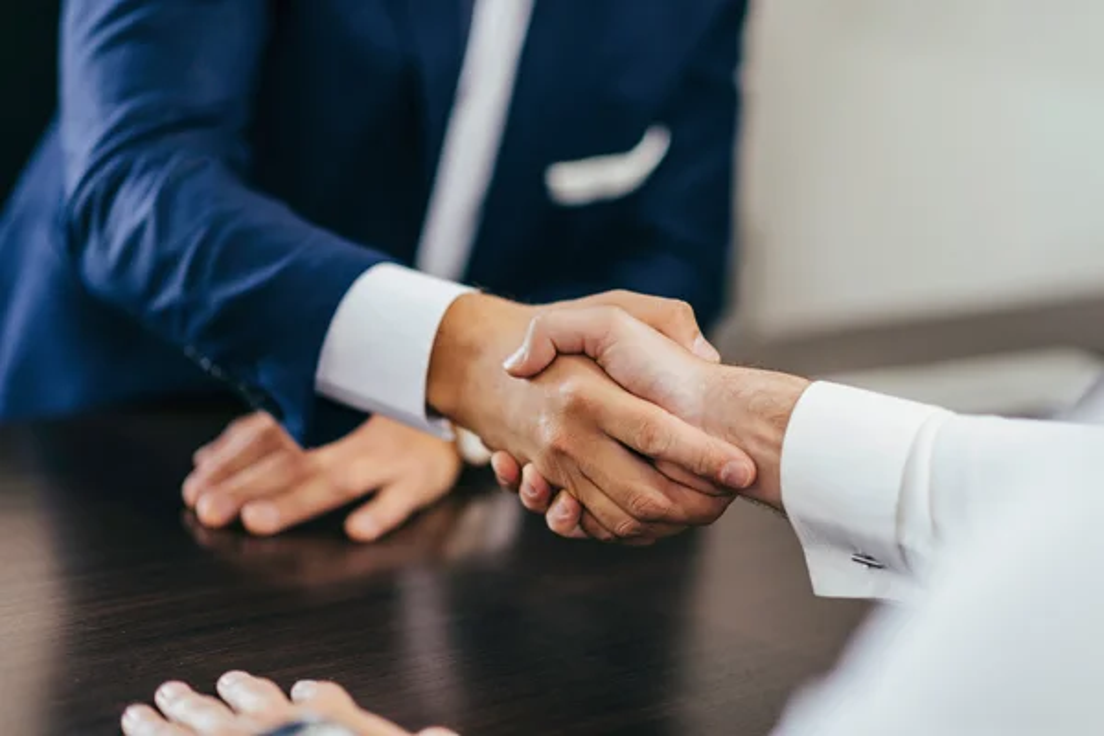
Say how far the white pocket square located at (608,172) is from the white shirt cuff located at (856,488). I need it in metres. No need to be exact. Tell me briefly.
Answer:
Estimated: 0.4 meters.
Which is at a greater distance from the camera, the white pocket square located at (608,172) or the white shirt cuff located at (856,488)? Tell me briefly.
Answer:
The white pocket square sits farther back.
